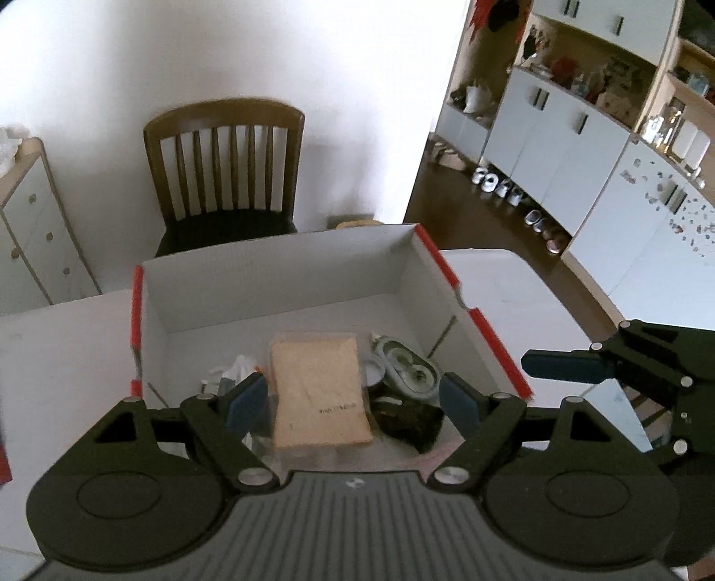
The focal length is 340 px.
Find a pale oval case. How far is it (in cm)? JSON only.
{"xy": [409, 371], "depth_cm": 33.4}
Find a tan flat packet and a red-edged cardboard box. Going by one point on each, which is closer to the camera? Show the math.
Tan flat packet: at (320, 393), depth: about 26.8 cm
Red-edged cardboard box: at (277, 277), depth: about 32.8 cm
Compare the depths: 26.8 < 32.8
Answer: tan flat packet
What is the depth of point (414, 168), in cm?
123.8
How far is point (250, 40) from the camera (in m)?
0.662
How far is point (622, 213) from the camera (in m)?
1.393
